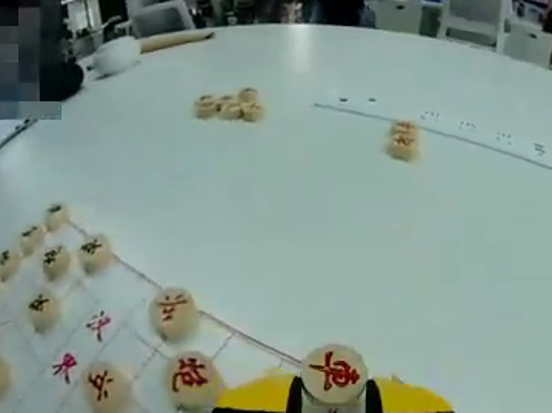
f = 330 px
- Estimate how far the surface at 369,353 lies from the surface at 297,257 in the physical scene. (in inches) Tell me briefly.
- distance from the surface at 297,257 to the surface at 369,353 is roughly 3 inches
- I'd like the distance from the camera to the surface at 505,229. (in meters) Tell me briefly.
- Measured from the camera, the surface at 505,229 is 0.18 meters away.
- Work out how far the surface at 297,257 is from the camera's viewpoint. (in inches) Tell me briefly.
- In camera coordinates, the surface at 297,257 has a depth of 8 inches.
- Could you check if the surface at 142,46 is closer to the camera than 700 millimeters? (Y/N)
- N
